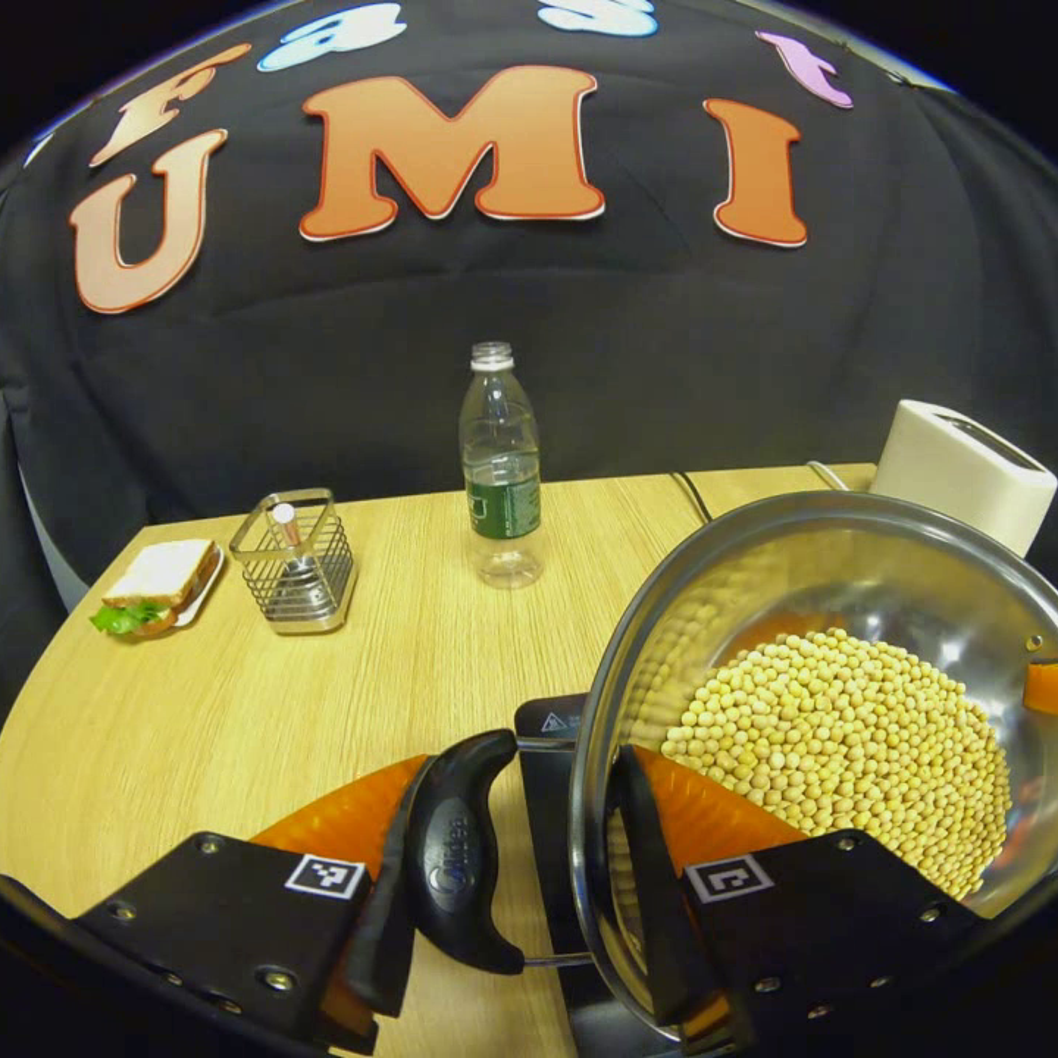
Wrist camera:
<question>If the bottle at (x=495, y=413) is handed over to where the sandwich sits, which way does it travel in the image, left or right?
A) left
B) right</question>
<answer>A</answer>
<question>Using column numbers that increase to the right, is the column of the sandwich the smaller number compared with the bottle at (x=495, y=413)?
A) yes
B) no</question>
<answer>A</answer>
